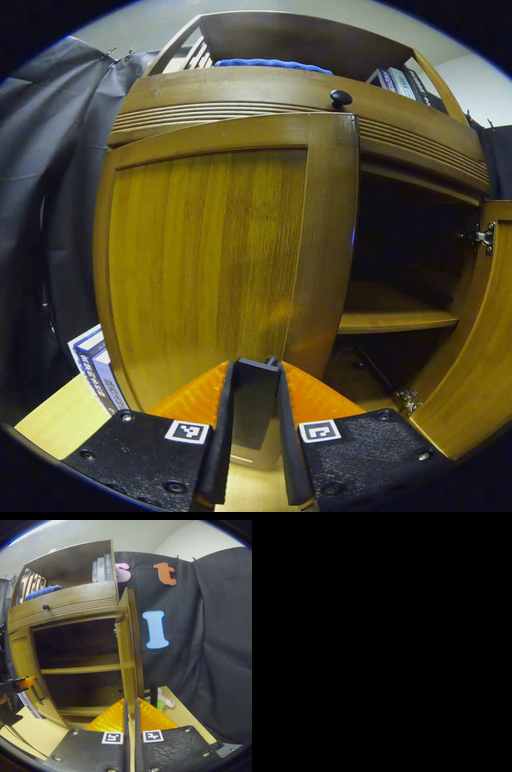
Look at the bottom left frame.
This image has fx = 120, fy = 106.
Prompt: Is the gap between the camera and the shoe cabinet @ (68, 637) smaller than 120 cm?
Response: yes

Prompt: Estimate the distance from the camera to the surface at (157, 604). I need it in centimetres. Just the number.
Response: 76.0

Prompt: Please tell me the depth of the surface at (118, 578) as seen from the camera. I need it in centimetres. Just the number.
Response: 72.6

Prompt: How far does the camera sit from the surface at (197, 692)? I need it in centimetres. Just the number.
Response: 86.6

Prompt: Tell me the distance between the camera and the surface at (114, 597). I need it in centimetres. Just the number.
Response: 36.8

